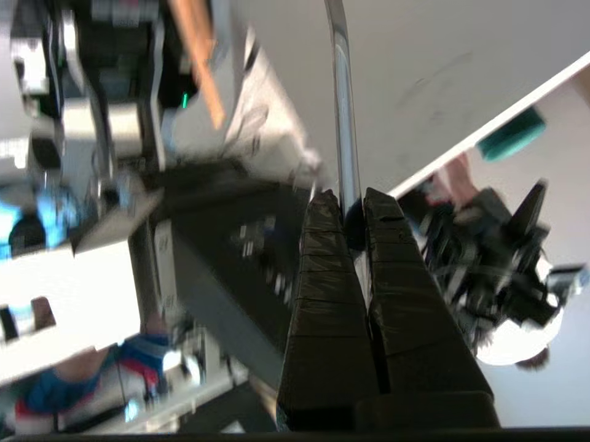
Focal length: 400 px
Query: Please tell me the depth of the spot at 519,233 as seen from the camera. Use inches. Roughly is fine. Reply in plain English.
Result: The range from the camera to the spot at 519,233 is 20 in.
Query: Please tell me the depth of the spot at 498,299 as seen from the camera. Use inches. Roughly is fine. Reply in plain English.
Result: The range from the camera to the spot at 498,299 is 21 in.
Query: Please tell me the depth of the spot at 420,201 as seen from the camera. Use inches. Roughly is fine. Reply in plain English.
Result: The range from the camera to the spot at 420,201 is 24 in.
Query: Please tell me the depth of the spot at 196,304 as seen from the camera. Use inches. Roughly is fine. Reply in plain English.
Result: The range from the camera to the spot at 196,304 is 18 in.
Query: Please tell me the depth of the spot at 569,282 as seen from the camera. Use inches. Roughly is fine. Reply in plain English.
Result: The range from the camera to the spot at 569,282 is 19 in.
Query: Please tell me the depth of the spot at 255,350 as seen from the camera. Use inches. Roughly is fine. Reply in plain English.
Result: The range from the camera to the spot at 255,350 is 14 in.
